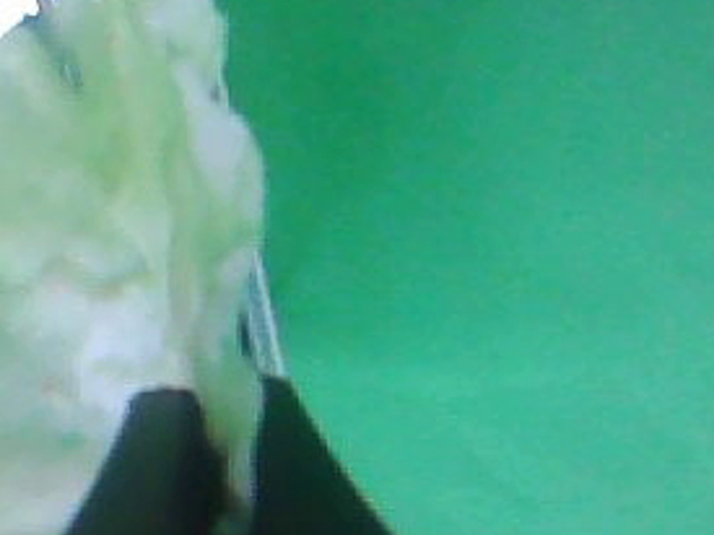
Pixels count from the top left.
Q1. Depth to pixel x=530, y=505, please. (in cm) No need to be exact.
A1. 21

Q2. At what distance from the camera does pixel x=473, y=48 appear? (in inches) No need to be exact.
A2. 7

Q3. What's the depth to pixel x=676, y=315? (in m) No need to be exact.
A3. 0.20

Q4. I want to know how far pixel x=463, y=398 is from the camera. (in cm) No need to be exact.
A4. 20

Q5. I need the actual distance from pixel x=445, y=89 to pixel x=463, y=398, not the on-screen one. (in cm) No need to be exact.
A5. 5

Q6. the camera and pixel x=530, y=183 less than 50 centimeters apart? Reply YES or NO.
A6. YES

